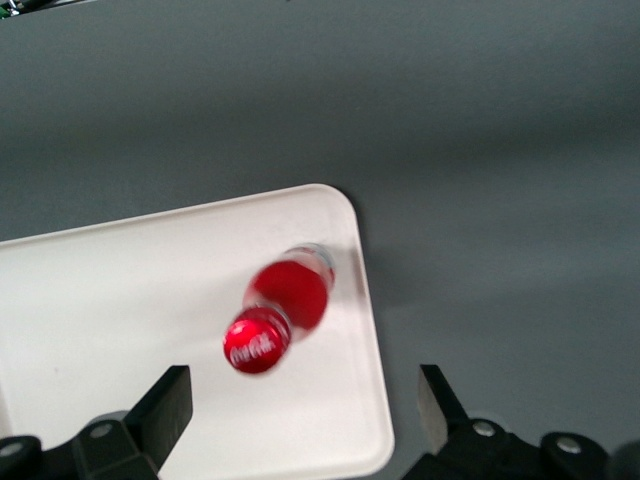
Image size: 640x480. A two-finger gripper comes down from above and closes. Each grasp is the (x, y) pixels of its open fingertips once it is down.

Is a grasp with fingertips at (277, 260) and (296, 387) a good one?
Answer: Yes

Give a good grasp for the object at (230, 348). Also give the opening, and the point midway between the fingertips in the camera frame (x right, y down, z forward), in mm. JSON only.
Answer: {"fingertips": [[235, 283], [320, 332]], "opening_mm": 54, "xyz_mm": [-26, 37, 211]}

